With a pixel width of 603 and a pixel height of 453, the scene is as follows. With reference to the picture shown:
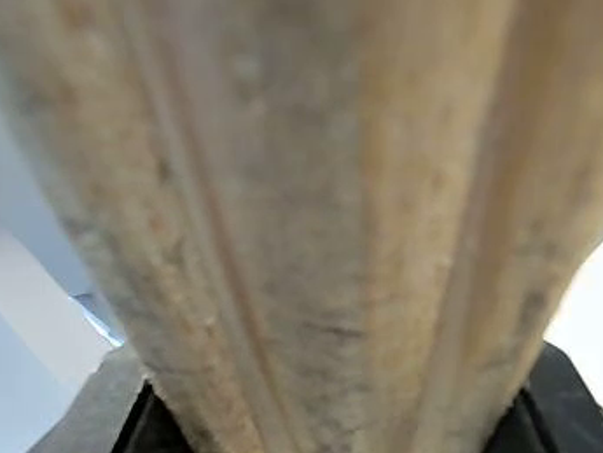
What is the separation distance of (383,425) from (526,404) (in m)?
0.018

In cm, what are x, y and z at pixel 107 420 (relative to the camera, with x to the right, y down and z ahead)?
(-2.3, 2.3, 6.2)

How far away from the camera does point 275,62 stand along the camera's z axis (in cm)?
4.1

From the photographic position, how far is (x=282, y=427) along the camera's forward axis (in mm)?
64

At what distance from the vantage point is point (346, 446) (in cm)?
6.4

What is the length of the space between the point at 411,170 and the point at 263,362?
0.088 ft

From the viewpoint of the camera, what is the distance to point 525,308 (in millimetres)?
54

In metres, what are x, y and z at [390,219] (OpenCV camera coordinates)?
(0.008, -0.001, 0.048)

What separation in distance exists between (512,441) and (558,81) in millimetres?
42

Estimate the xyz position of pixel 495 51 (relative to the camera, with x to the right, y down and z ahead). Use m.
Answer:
(0.015, -0.013, 0.041)

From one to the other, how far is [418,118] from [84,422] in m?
0.050

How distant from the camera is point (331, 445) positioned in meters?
0.064

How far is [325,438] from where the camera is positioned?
63 mm

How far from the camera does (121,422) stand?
0.200ft

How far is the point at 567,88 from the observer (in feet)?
0.141

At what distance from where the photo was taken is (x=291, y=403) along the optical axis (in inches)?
2.39
